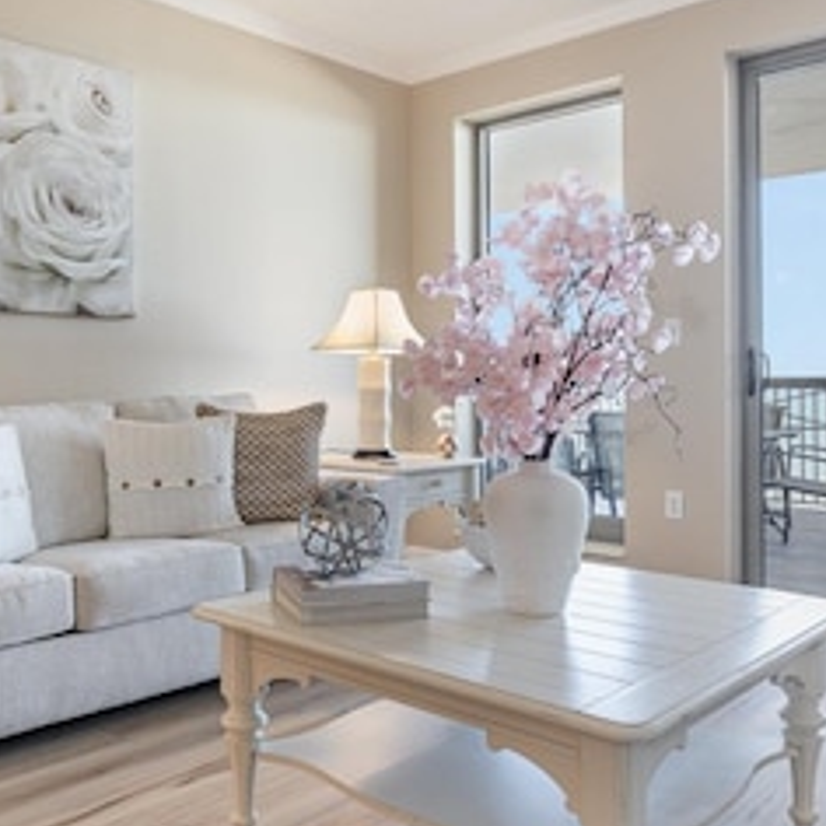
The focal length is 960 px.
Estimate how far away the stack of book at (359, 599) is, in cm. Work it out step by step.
Endpoints: (270, 594), (430, 597)
Real span ≈ 30.4 cm
Apparent span = sqrt((430 - 270)^2 + (597 - 594)^2) = 160 px
Distance = focal length * real span / apparent span = 960 * 30.4 / 160 = 182.4 cm
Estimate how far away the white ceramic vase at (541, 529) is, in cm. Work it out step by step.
Endpoints: (535, 460), (535, 617)
Real span ≈ 30.2 cm
Apparent span = 617 - 460 = 157 px
Distance = focal length * real span / apparent span = 960 * 30.2 / 157 = 184.7 cm
